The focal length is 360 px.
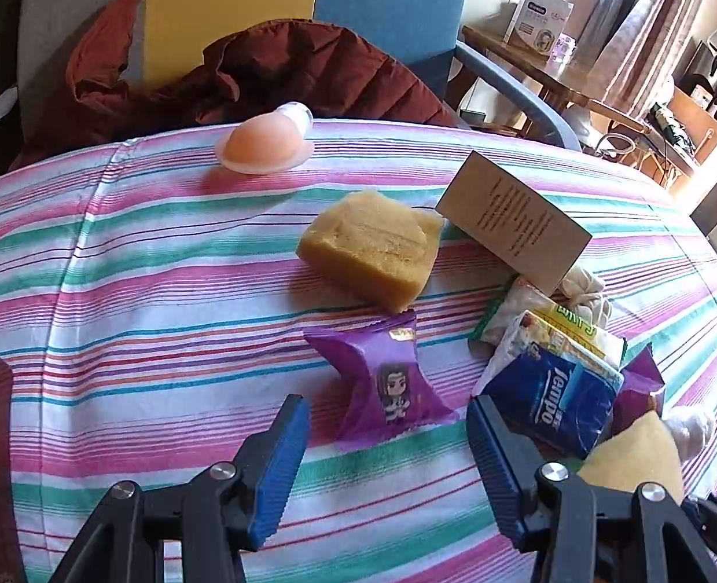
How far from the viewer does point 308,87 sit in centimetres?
42.3

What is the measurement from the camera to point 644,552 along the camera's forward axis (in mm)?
38

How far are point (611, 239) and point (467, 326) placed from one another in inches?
9.61

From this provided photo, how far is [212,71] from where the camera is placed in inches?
15.23

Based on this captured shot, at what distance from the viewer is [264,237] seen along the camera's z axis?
0.216m

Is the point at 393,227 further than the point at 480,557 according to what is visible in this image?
Yes

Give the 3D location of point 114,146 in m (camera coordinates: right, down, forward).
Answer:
(-0.237, -0.140, 0.261)

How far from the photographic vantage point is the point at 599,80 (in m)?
1.046

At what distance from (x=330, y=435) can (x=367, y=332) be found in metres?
0.050

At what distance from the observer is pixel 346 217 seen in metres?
0.193

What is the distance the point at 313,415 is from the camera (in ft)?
0.511

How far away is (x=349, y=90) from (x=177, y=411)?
44.1 cm

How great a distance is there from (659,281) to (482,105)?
1281mm

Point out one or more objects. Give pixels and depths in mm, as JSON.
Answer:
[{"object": "beige box", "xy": [511, 227], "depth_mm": 209}, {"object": "small purple snack packet", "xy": [387, 389], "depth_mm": 138}, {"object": "red jacket", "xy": [279, 70], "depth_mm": 408}, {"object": "tan block", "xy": [371, 246], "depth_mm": 186}, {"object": "blue tissue pack", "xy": [548, 400], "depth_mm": 150}]

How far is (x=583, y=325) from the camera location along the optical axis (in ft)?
0.606

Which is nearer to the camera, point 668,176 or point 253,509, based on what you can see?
point 253,509

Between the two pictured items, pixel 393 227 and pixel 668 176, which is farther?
pixel 668 176

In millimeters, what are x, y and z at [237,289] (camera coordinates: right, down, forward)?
(-67, -1, 190)
